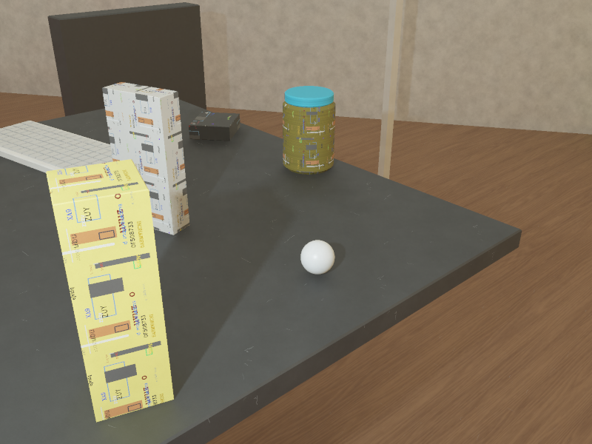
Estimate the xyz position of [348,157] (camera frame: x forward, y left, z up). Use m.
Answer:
(2.922, -0.258, 0.312)

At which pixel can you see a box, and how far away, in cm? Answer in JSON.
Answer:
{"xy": [113, 284], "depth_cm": 45.0}

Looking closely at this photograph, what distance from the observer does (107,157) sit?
992 millimetres

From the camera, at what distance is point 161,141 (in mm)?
731

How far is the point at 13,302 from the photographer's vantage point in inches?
25.66

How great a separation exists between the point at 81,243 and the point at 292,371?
9.38 inches

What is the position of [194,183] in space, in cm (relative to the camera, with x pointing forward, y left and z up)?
(94.0, 15.9, 6.0)

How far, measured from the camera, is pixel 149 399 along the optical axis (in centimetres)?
51.0

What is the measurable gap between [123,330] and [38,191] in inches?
20.81

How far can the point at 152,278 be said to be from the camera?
46.2 centimetres

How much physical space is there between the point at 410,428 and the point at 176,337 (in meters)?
0.945

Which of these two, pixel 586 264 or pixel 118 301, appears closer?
pixel 118 301

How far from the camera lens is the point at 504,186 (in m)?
2.616

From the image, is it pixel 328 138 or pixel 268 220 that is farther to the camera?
pixel 328 138

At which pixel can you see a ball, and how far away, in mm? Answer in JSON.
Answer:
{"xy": [317, 257], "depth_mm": 680}

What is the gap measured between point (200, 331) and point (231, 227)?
227 millimetres

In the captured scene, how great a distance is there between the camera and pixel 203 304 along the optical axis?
0.649 m

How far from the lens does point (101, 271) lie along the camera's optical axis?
1.449 feet

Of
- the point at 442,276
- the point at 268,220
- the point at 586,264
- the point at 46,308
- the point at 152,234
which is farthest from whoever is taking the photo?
the point at 586,264
